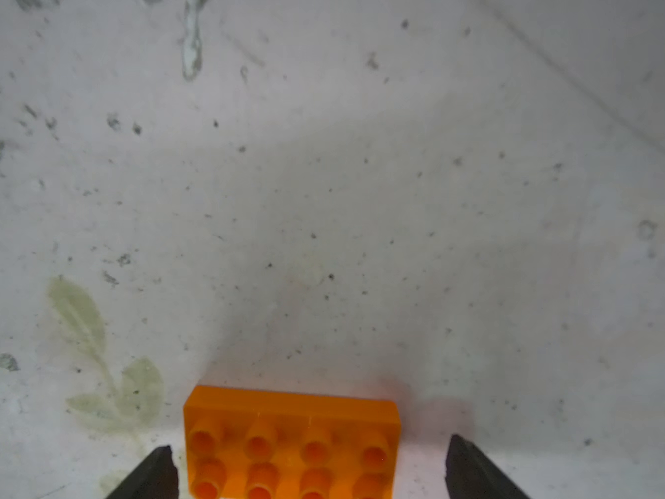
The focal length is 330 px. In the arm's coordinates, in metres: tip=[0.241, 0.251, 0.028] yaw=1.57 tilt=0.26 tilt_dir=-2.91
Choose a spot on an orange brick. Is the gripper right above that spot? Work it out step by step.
Orange brick: at (291, 449)
Going straight down, the gripper lands at: (312, 463)
Gap right in the image ≈ -0.006 m
Gap up in the image ≈ 0.002 m
Image right, in the arm's axes = (cos(yaw), sin(yaw)) = (cos(1.57), sin(1.57)) = (0.001, 1.000)
Image up, in the arm's axes = (-sin(yaw), cos(yaw)) = (-1.000, 0.001)
Move = gap right * image right + gap up * image up = -0.006 * (0.001, 1.000) + 0.002 * (-1.000, 0.001) = (-0.002, -0.006) m
Target = tip + move = (0.241, 0.251) + (-0.002, -0.006) = (0.239, 0.245) m
Length of the move = sqrt((-0.002)^2 + (-0.006)^2) = 0.006 m
Lined up (within 0.02 m)? 0.006 < 0.02, so yes
